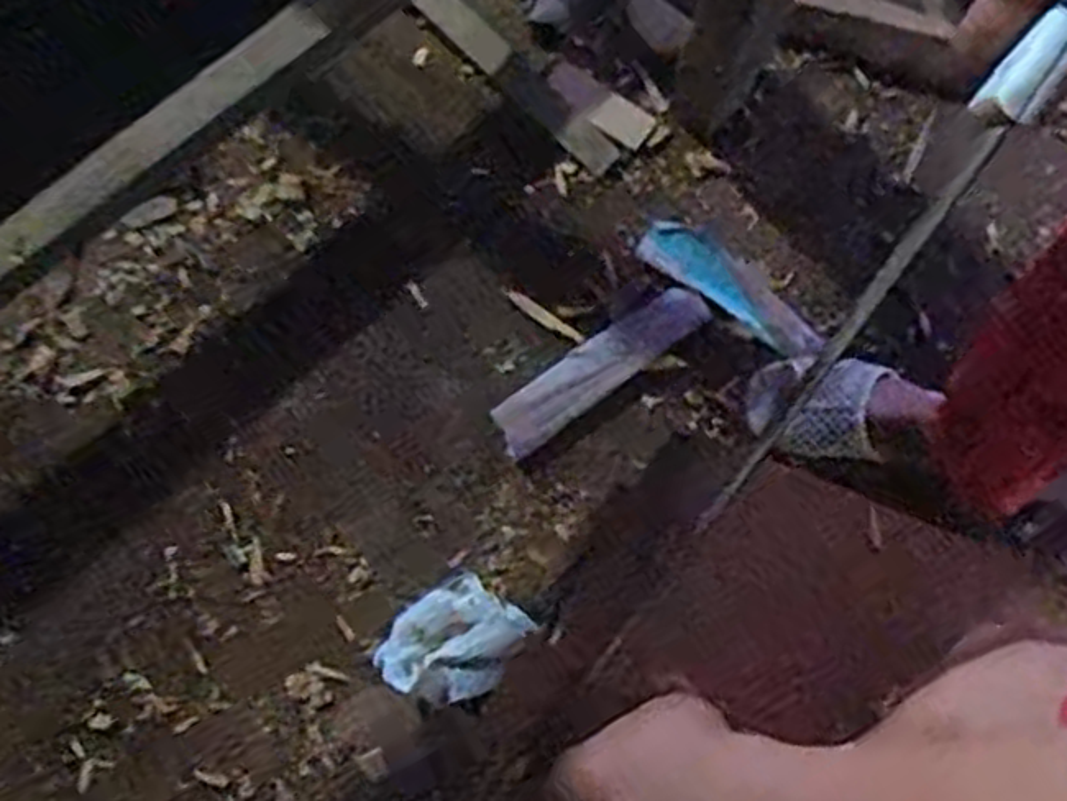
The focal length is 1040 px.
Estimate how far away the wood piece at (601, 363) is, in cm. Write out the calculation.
Endpoints: (503, 439), (697, 294)
True span ≈ 22.7 cm
Span in the image = √((697 − 503)² + (439 − 294)²) = 242 px
Depth = focal length × true span / span in the image = 1040 × 22.7 / 242 = 97.6 cm
